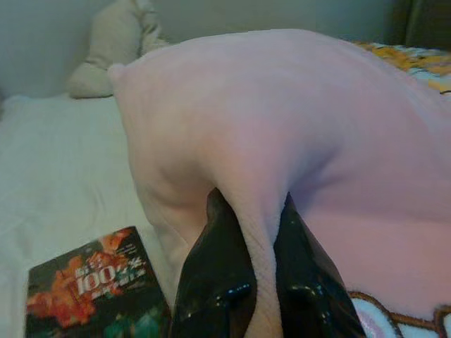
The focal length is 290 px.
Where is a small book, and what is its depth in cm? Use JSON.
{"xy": [89, 293], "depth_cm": 34.6}
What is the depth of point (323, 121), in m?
0.107
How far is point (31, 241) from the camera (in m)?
0.445
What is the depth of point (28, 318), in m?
0.328
